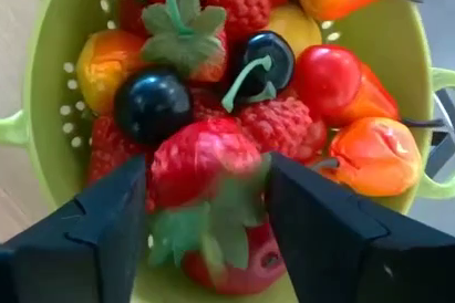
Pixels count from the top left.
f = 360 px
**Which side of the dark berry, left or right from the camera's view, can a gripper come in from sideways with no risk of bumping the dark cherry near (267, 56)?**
left

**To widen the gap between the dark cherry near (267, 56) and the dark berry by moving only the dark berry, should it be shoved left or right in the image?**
left

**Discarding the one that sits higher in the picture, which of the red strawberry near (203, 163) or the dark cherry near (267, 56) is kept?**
the red strawberry

